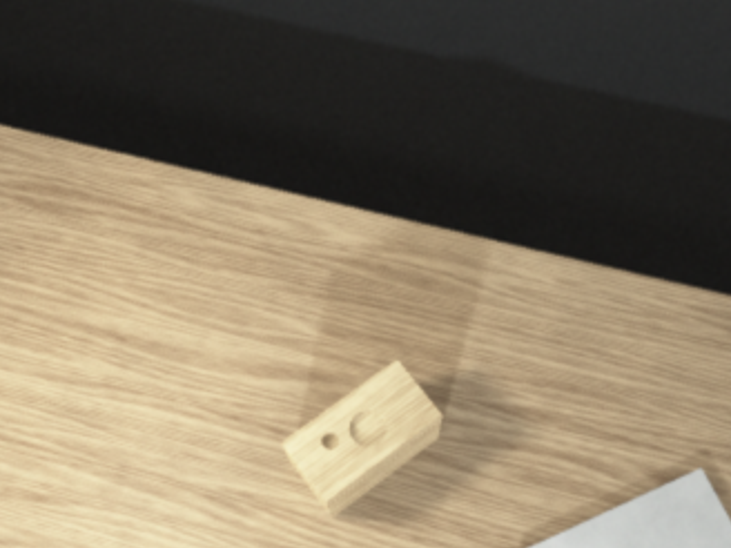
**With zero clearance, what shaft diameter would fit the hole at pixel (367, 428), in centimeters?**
3

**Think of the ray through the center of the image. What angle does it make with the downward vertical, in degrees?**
23

